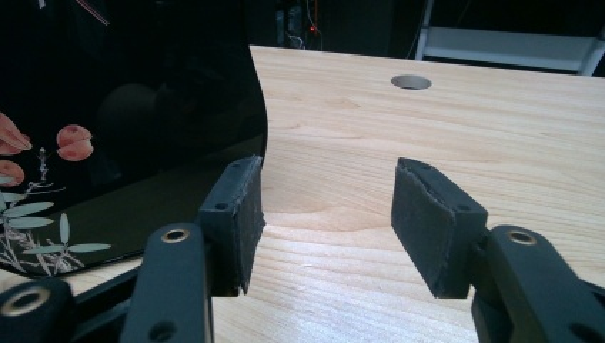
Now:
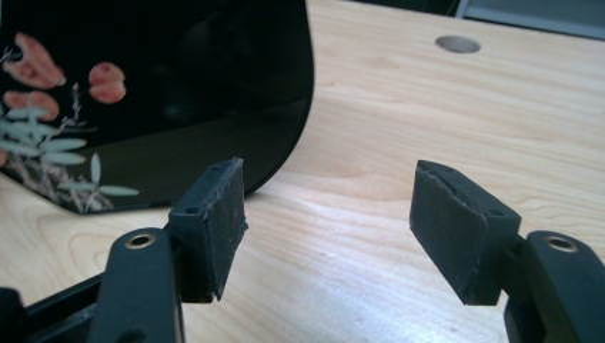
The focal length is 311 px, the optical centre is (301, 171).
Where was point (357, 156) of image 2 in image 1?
[323, 191]
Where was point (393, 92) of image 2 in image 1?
[354, 129]
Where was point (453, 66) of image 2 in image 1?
[407, 102]
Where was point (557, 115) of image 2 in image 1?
[502, 138]
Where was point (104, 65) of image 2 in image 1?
[71, 126]
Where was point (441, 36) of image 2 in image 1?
[395, 76]
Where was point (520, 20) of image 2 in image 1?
[473, 56]
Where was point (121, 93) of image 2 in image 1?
[90, 150]
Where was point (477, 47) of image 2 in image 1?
[428, 84]
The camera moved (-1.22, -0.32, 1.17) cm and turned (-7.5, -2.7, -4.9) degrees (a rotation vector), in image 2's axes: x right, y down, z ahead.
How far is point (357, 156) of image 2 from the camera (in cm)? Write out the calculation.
In image 1: (323, 191)
Lens distortion: small
Without the rotation = (323, 191) rotated by (7.5, 2.7, 4.9) degrees = (338, 153)
Shift in x = 338 - 357 = -19 px
Pixels from centre = 338 - 301 = 37 px
Depth = (focal length × move right - pixels from centre × move ahead) / shift = (311 × (-1.22) - 37 × 1.17) / (-19) = (-379.42 - 43.29) / (-19) = -422.71 / (-19) = 22.2 cm
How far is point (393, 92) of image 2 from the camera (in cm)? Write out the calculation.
In image 1: (354, 129)
Lens distortion: small
Without the rotation = (354, 129) rotated by (7.5, 2.7, 4.9) degrees = (376, 92)
Shift in x = 376 - 393 = -17 px
Pixels from centre = 376 - 301 = 75 px
Depth = (focal length × move right - pixels from centre × move ahead) / shift = (311 × (-1.22) - 75 × 1.17) / (-17) = (-379.42 - 87.75) / (-17) = -467.17 / (-17) = 27.5 cm
